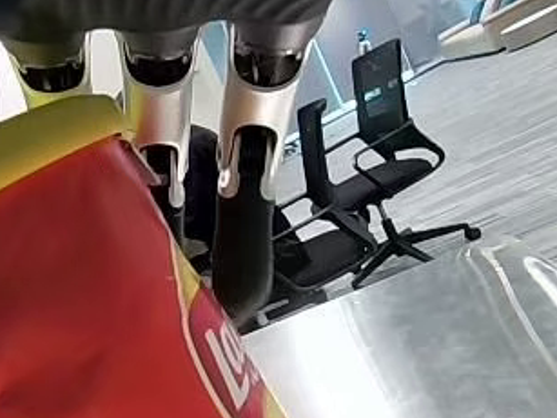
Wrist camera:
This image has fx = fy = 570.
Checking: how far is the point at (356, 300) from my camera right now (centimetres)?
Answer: 57.5 cm.
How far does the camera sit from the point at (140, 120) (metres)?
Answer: 0.134 m.
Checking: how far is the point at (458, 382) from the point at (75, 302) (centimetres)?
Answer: 33.8 cm.
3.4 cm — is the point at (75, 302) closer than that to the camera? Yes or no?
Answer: No.
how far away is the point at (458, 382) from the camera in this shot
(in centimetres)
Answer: 37.4 cm.
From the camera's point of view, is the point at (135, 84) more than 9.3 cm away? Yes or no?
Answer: Yes.
